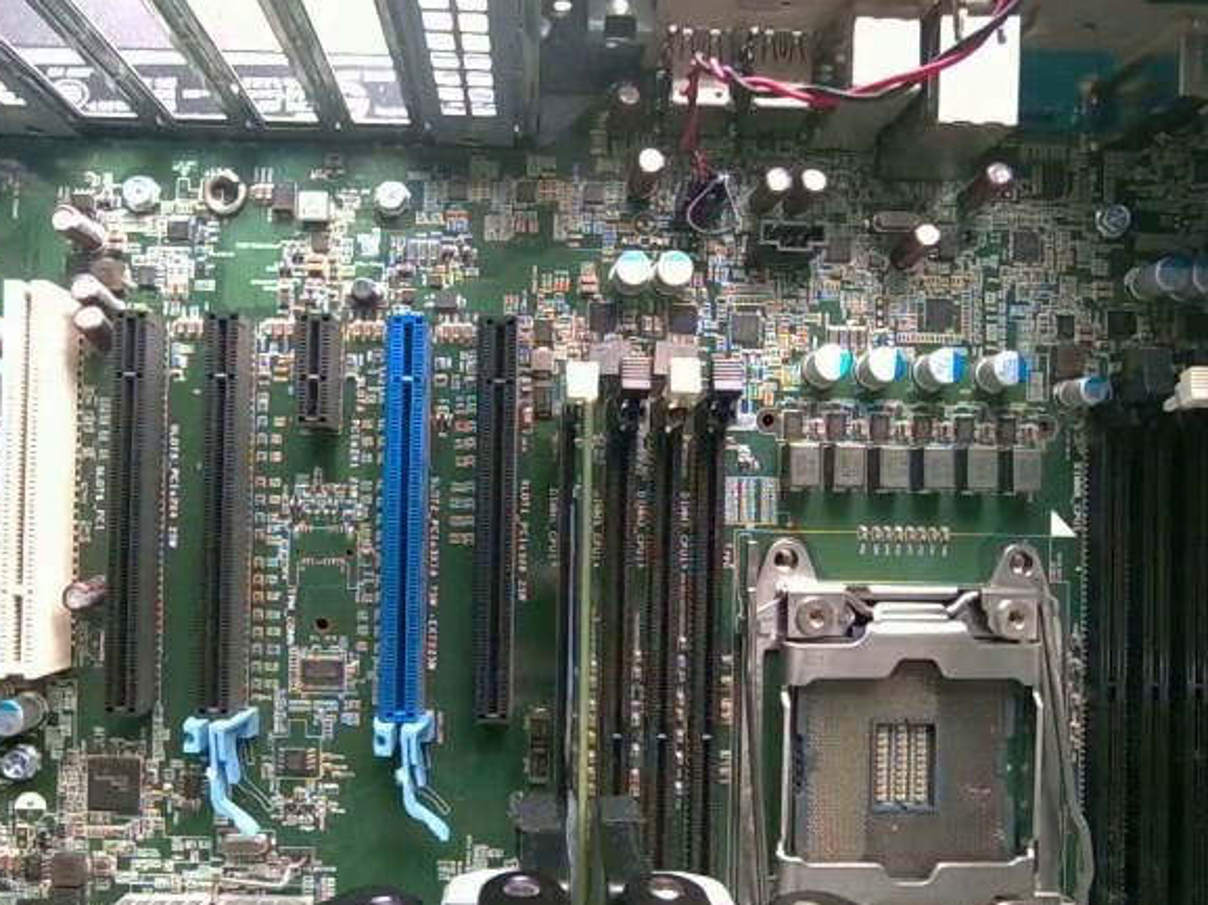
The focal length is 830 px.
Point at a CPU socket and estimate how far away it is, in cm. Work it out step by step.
Location: (910, 730)
Edges: (740, 750), (1072, 760)
Span in pixels = sqrt((1072 - 740)**2 + (760 - 750)**2) = 332 px
Real span ~ 7.7 cm
Distance = focal length * real span / span in pixels = 830 * 7.7 / 332 = 19.2 cm
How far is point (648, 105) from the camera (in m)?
0.19
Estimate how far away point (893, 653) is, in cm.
18.5
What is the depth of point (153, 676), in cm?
18.7
